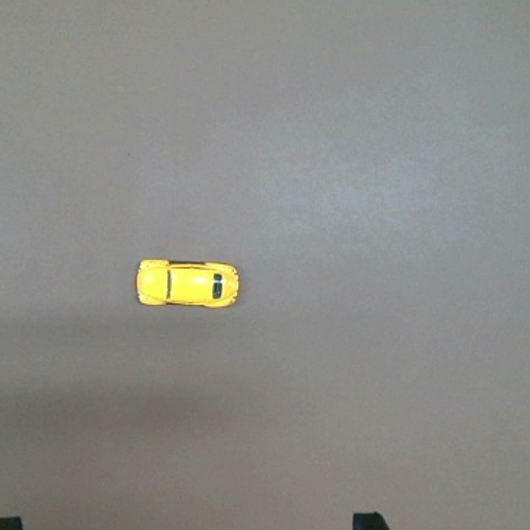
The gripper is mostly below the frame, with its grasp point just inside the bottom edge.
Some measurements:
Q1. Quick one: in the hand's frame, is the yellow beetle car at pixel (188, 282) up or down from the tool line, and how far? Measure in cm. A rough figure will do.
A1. up 5

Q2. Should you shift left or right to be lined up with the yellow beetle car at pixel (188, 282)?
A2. left

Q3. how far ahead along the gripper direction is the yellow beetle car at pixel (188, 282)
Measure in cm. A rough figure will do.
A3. 41

